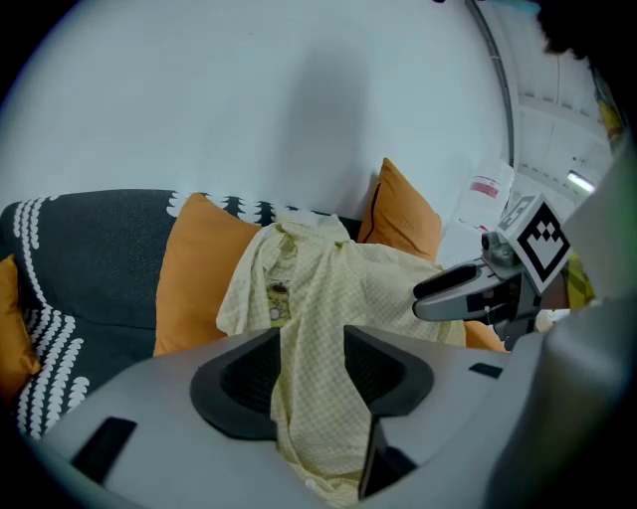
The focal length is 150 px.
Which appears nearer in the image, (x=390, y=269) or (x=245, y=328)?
(x=245, y=328)

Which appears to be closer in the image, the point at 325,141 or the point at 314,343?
the point at 314,343

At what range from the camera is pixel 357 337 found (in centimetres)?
7.8

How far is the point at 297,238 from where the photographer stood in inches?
8.80

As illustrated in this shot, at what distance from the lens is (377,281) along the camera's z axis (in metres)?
0.199

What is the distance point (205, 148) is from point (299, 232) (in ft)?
0.830

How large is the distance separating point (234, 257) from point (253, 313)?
83 mm

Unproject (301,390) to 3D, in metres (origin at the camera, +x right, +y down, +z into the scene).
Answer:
(-0.012, 0.121, 0.107)

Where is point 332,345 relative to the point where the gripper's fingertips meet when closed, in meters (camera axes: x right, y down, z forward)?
(0.010, 0.036, 0.025)

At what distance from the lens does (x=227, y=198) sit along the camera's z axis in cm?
26.7

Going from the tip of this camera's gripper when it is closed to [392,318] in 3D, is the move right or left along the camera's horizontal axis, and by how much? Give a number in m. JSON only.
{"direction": "right", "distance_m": 0.092}

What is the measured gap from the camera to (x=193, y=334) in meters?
0.136

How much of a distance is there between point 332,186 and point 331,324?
34.1 centimetres

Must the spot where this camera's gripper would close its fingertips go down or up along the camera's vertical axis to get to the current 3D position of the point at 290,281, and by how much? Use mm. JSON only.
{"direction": "up", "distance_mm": 23}

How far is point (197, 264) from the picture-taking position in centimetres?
16.4

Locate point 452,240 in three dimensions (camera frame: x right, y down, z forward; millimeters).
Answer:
(866, -95, 746)

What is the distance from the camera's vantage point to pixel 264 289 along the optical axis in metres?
0.150

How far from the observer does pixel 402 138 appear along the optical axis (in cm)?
37.1

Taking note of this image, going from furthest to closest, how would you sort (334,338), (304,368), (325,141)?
(325,141) → (334,338) → (304,368)

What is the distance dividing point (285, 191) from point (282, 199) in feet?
0.065

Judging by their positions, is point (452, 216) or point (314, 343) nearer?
point (314, 343)

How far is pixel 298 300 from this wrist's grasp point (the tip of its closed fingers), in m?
0.052

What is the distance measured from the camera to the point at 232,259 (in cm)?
17.9

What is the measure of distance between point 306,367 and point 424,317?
0.454 ft

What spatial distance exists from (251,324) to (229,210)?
0.222 metres

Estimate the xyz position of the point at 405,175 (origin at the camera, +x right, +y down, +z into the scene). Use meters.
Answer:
(0.325, -0.285, 0.452)

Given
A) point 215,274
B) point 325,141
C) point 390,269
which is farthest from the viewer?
point 325,141
